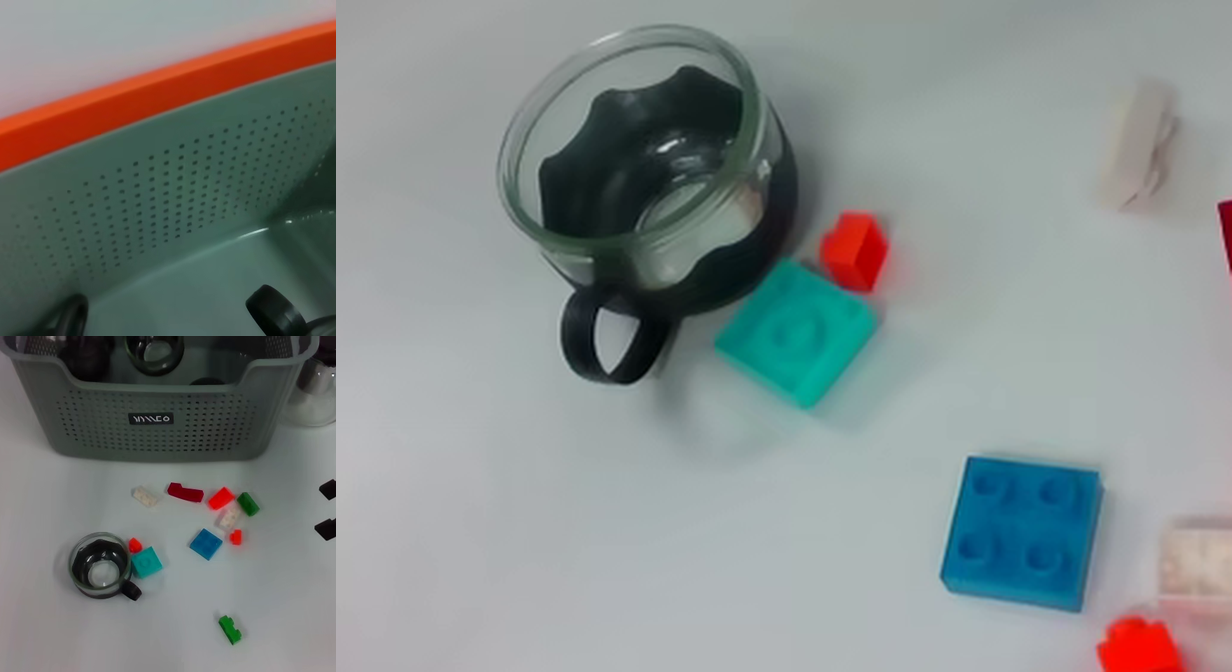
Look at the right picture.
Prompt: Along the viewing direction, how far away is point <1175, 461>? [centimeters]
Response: Roughly 33.3 centimeters

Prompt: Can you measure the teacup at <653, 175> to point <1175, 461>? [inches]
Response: Roughly 6.8 inches

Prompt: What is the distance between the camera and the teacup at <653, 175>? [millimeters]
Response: Roughly 419 millimeters

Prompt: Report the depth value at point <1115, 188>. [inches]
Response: Roughly 14.5 inches

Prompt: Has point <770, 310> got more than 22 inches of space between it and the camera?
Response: No

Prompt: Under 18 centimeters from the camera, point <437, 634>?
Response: No

